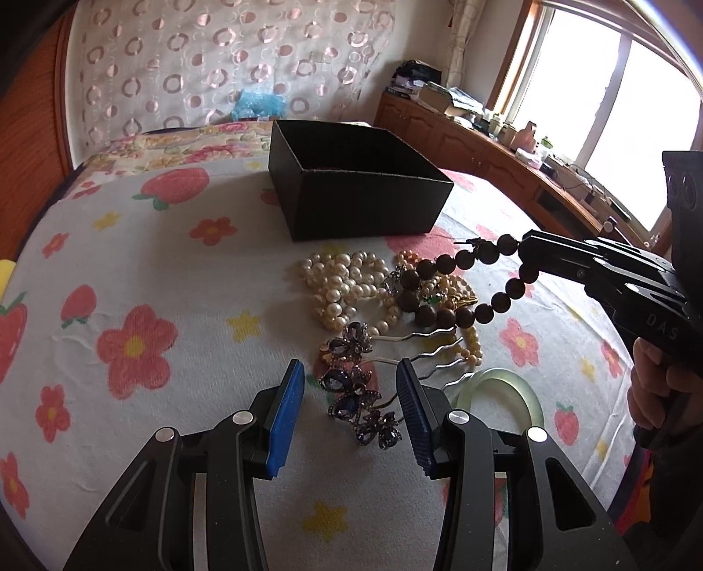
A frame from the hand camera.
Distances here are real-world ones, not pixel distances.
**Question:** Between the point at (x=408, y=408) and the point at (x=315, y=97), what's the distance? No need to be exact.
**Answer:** 217 cm

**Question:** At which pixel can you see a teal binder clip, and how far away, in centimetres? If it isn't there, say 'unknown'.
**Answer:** unknown

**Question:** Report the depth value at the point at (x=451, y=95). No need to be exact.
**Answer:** 123 cm

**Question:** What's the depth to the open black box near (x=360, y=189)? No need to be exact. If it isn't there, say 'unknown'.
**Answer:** 17 cm

